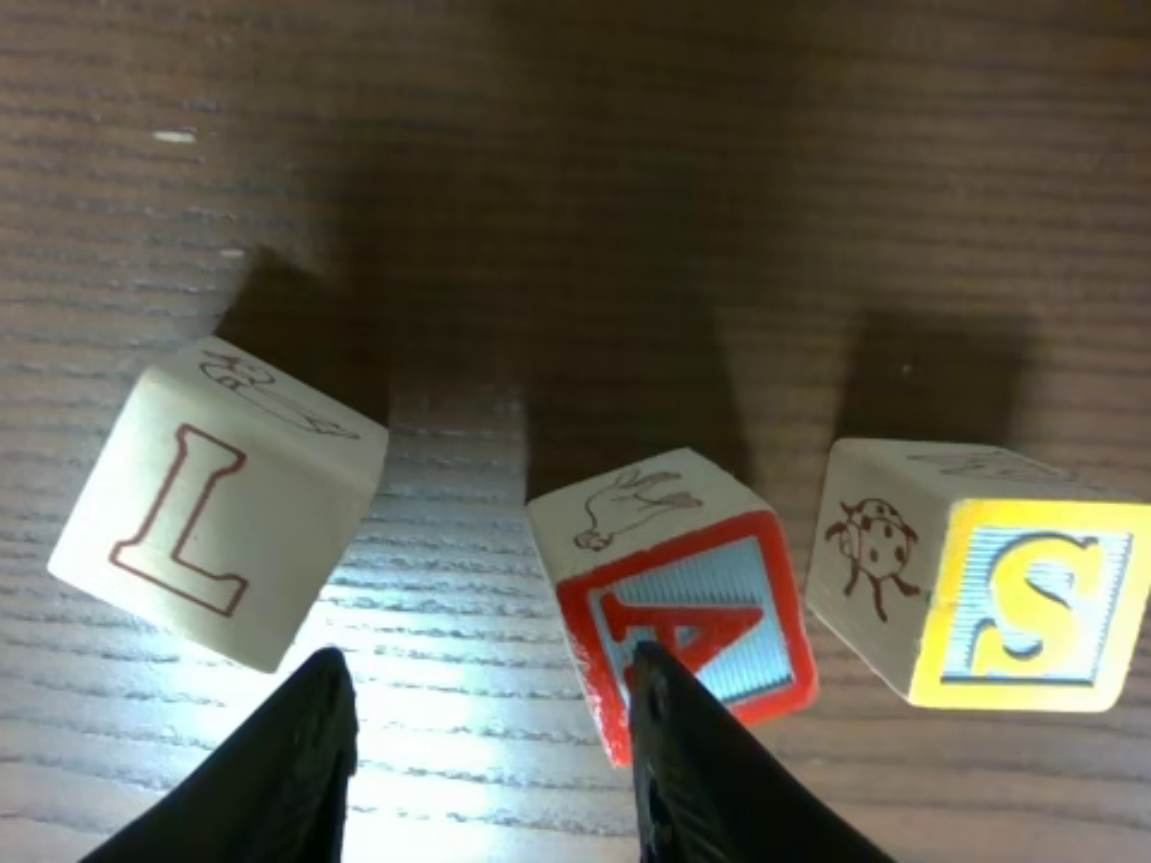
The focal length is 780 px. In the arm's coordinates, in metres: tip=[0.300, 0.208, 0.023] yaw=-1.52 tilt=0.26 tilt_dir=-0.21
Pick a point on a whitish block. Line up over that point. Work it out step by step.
Whitish block: at (658, 535)
Spot straight below the gripper: (462, 601)
Error right in the image ≈ 0.024 m
Error up in the image ≈ 0.021 m
Image right, in the arm's axes = (cos(yaw), sin(yaw)) = (cos(-1.52), sin(-1.52)) = (0.051, -0.999)
Image up, in the arm's axes = (-sin(yaw), cos(yaw)) = (0.999, 0.051)
Move = error right × image right + error up × image up = 0.024 × (0.051, -0.999) + 0.021 × (0.999, 0.051) = (0.022, -0.023) m
Goal = tip + move = (0.300, 0.208) + (0.022, -0.023) = (0.322, 0.185) m
Distance to move = √(0.022² + (-0.023)²) = 0.032 m
Lined up before the move (within 0.02 m)? 0.032 ≥ 0.02, so no
